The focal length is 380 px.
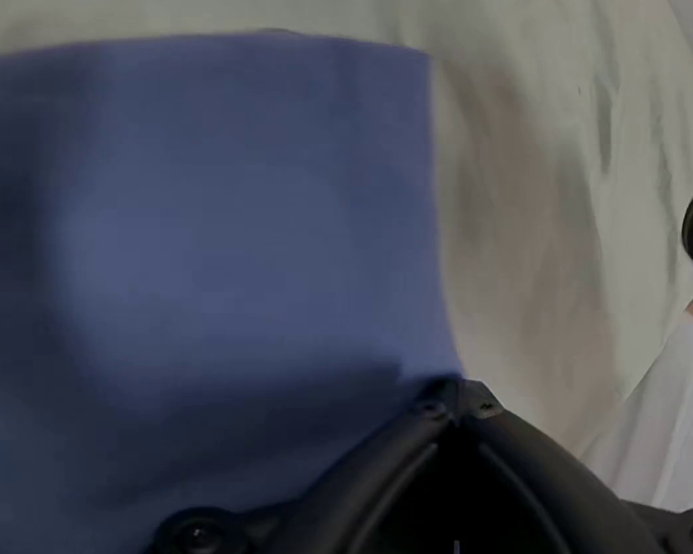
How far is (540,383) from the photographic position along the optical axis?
0.145 m

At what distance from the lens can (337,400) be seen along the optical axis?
0.114 meters

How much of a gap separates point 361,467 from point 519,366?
9.5 cm

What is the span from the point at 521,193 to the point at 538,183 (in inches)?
0.55

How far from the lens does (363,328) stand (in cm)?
11.9

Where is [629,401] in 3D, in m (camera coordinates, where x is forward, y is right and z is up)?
(0.185, 0.172, -0.088)

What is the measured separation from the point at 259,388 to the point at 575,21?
290 mm

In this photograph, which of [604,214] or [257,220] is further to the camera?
[604,214]

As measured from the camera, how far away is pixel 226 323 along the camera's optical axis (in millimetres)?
106

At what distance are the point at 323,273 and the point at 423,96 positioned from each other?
0.256ft

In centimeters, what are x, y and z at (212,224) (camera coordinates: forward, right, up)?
(10.5, -3.9, 1.4)

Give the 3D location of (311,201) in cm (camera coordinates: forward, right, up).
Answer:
(11.6, -1.1, 2.3)

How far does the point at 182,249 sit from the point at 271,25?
0.262ft

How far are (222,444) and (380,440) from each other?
0.159 feet

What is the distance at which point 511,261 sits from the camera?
142 millimetres

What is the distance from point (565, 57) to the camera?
0.571 feet

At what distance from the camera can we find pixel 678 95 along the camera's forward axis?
0.857ft

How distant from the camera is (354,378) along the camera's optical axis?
11.6 cm

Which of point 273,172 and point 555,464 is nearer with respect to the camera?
point 555,464

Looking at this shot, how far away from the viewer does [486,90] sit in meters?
0.144

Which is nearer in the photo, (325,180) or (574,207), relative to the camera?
(325,180)

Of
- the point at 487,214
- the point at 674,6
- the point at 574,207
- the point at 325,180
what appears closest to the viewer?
the point at 325,180

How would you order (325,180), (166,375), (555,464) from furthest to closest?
(325,180), (166,375), (555,464)
